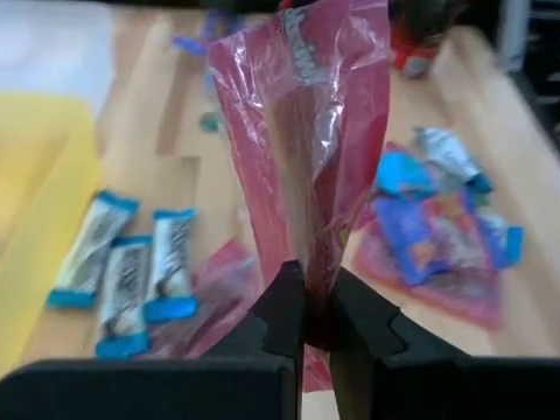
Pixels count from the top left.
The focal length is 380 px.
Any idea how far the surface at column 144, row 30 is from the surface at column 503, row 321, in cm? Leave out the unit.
49
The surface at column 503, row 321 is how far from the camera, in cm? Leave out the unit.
27
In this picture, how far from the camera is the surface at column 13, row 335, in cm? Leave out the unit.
23
